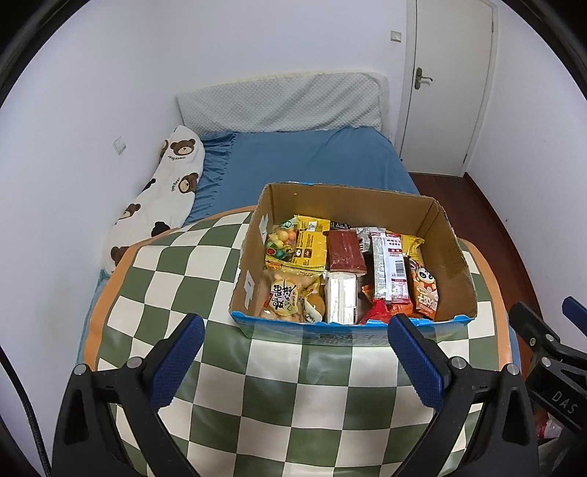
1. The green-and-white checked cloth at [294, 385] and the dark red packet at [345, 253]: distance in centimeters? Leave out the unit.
23
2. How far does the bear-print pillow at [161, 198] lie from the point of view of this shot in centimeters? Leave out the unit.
102
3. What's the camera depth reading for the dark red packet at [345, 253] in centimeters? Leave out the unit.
37
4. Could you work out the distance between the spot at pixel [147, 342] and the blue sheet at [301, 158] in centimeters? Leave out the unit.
121
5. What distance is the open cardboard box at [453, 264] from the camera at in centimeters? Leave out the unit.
32
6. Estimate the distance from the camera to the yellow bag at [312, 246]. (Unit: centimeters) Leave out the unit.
39
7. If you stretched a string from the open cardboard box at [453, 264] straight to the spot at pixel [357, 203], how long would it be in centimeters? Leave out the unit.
21
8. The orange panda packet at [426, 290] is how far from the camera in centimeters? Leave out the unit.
33
